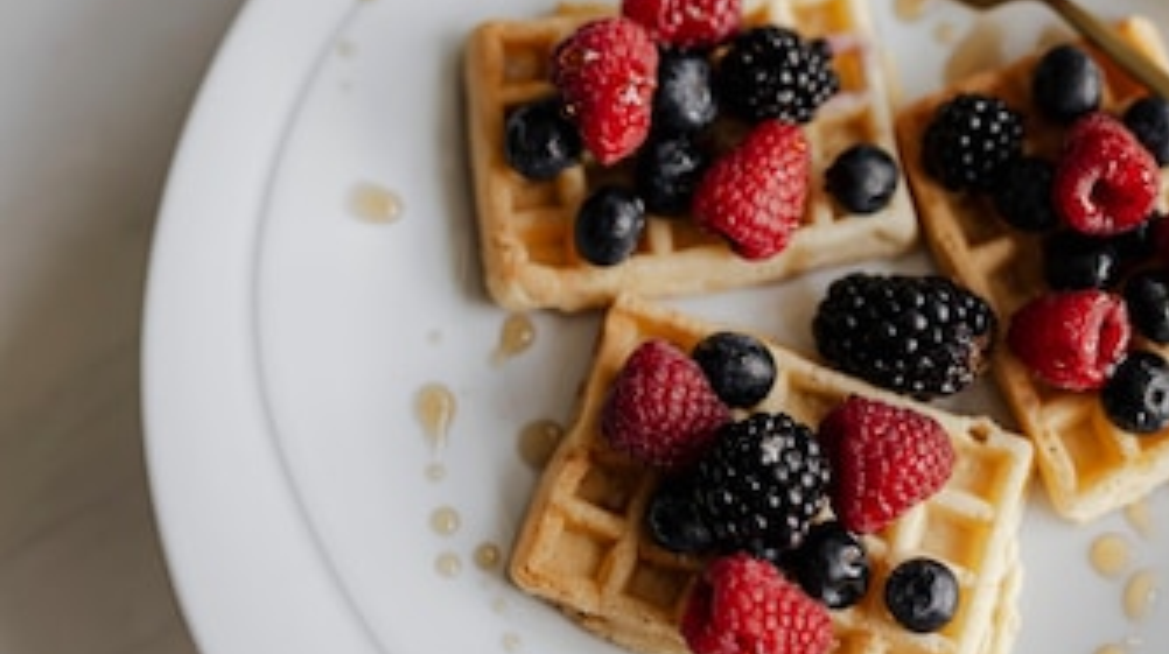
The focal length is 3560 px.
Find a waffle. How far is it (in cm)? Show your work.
Location: (873, 645)
Edges: (544, 484), (1013, 631)
Apparent size = sqrt((1013 - 544)^2 + (631 - 484)^2) = 491 px
True size ≈ 9.2 cm
Depth = focal length * true size / apparent size = 3560 * 9.2 / 491 = 66.7 cm
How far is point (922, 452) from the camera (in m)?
0.663
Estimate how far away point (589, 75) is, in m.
0.686
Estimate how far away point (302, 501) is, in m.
0.678
